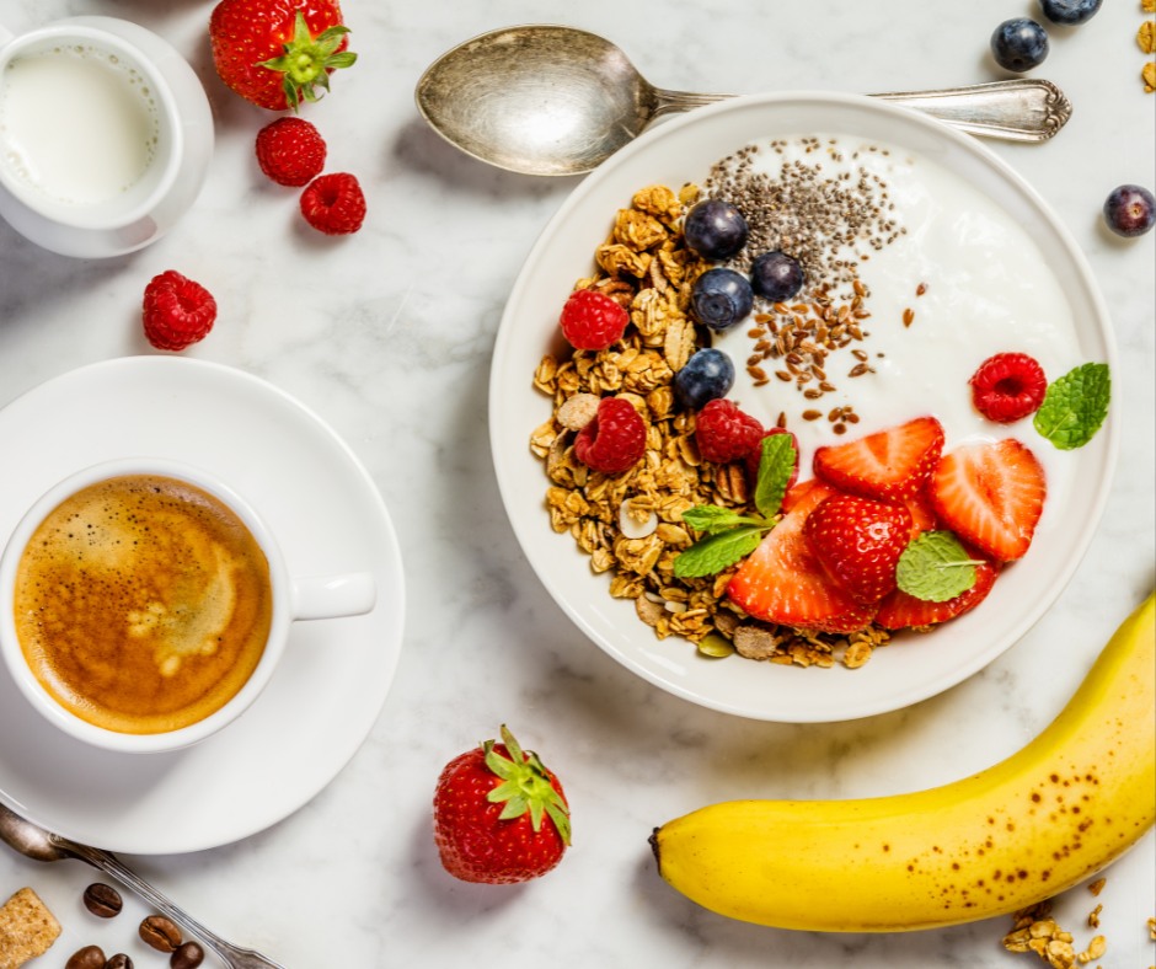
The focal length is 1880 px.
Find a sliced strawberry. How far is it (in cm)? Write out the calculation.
Position in the image: (795, 579)
Edges: (770, 531), (827, 631)
Apparent span = √((827 - 770)² + (631 - 531)²) = 115 px
True span ≈ 3.5 cm
Depth = focal length · true span / apparent span = 1880 · 3.5 / 115 = 57.2 cm
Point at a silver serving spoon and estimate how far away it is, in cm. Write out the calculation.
Position in the image: (616, 102)
Edges: (415, 92), (1069, 112)
Apparent span = √((1069 - 415)² + (112 - 92)²) = 654 px
True span ≈ 21.0 cm
Depth = focal length · true span / apparent span = 1880 · 21.0 / 654 = 60.4 cm
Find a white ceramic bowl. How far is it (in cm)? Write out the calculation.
Position in the image: (529, 407)
Edges: (652, 132), (913, 702)
Apparent span = √((913 - 652)² + (702 - 132)²) = 627 px
True span ≈ 19.3 cm
Depth = focal length · true span / apparent span = 1880 · 19.3 / 627 = 57.9 cm
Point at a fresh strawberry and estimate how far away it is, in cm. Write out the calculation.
Position in the image: (499, 814)
Edges: (486, 742), (513, 882)
Apparent span = √((513 - 486)² + (882 - 742)²) = 143 px
True span ≈ 4.4 cm
Depth = focal length · true span / apparent span = 1880 · 4.4 / 143 = 57.8 cm
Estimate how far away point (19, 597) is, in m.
0.533
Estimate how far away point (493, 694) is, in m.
0.616
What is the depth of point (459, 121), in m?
0.599
